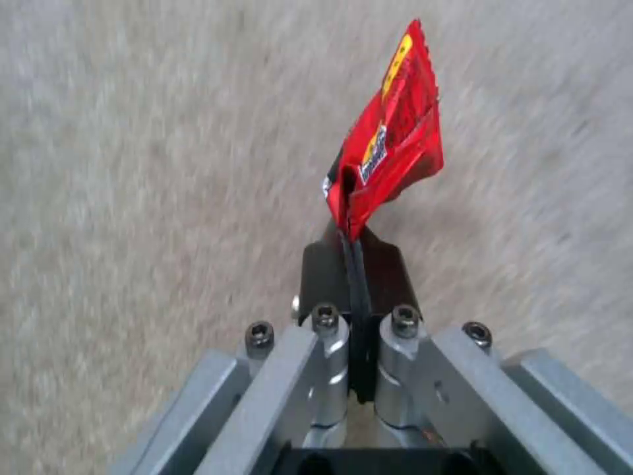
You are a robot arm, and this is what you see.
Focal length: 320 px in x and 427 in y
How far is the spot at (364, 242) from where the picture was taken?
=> 13.0 cm
